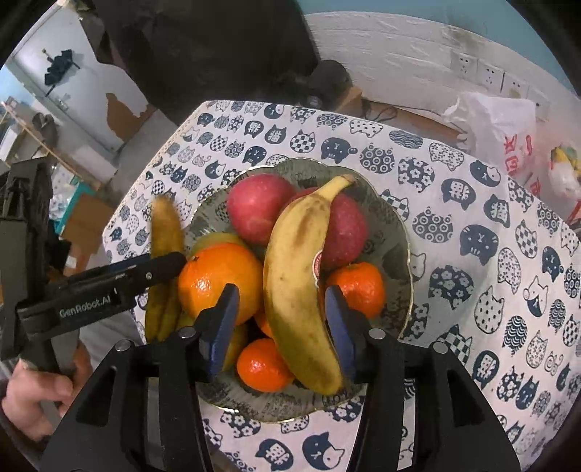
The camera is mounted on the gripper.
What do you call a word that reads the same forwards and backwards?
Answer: A palindrome
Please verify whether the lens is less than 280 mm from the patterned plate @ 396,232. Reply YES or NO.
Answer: YES.
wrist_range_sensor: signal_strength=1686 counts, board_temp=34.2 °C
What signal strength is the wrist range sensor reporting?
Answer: The wrist range sensor reports a signal strength of 1686 counts.
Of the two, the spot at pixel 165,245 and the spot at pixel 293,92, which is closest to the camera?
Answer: spot at pixel 165,245
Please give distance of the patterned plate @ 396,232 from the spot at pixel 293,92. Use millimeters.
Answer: 720
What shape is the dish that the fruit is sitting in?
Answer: Round
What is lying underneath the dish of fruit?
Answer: A cat-patterned tablecloth
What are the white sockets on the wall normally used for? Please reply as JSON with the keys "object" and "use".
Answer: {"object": "wall sockets", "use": "plugging in electrical devices"}
